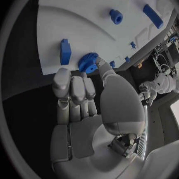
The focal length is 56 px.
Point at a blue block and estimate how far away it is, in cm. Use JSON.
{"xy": [64, 51], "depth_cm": 5.7}
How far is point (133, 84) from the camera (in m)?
2.098
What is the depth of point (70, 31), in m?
0.059
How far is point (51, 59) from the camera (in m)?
0.077
